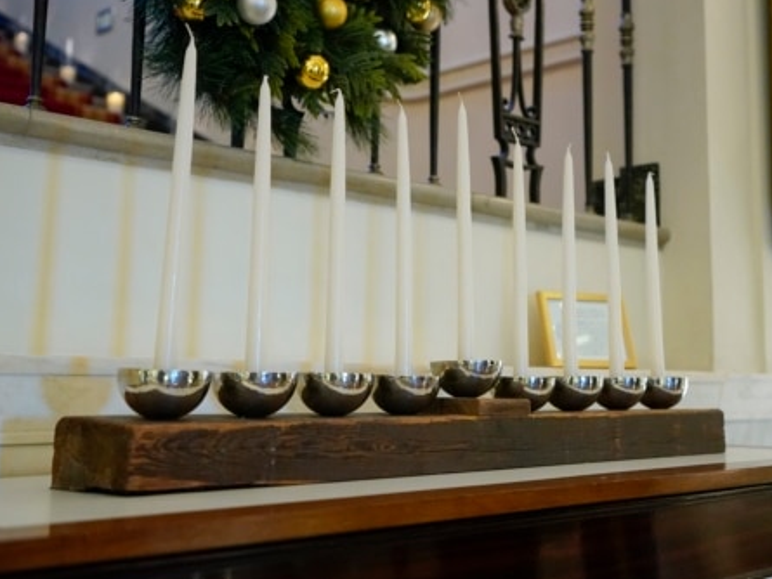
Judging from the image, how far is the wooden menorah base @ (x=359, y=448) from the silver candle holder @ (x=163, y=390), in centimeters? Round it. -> 20
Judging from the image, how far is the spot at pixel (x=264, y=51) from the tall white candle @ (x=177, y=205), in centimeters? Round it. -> 46
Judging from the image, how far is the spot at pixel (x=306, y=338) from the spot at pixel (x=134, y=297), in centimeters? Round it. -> 25
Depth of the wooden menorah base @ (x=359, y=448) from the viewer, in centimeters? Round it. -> 162
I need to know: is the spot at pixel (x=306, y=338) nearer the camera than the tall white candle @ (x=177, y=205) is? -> No
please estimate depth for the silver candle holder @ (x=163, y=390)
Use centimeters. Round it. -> 154
